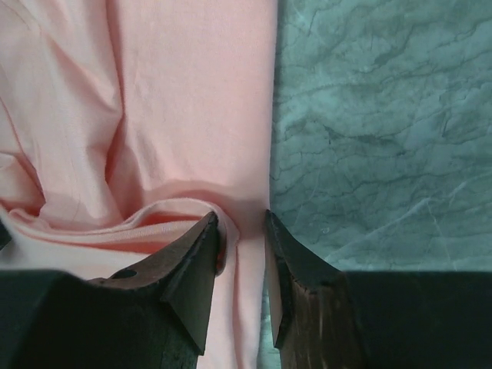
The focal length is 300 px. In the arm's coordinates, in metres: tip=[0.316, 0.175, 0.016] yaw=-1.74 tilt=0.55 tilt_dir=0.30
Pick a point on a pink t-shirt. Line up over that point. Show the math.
Pink t-shirt: pixel (177, 93)
Spot straight below the gripper: (241, 220)
Gap right in the picture ≈ -0.028 m
Gap up in the picture ≈ 0.060 m
Picture right, in the arm's axes = (cos(yaw), sin(yaw)) = (cos(-1.74), sin(-1.74)) = (-0.168, -0.986)
Picture up, in the arm's axes = (-sin(yaw), cos(yaw)) = (0.986, -0.168)
Move = gap right × picture right + gap up × picture up = -0.028 × (-0.168, -0.986) + 0.060 × (0.986, -0.168) = (0.064, 0.018) m
Goal = tip + move = (0.316, 0.175) + (0.064, 0.018) = (0.380, 0.193) m
Length of the move = √(0.064² + 0.018²) = 0.066 m
Lined up before moving (within 0.02 m)? 0.066 ≥ 0.02, so no
